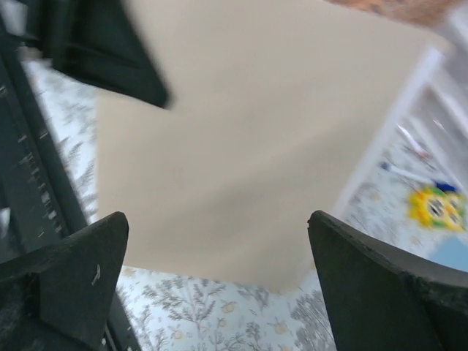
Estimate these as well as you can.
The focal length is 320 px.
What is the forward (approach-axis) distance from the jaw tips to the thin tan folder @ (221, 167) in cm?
10.7 cm
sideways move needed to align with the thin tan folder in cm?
0.3 cm right
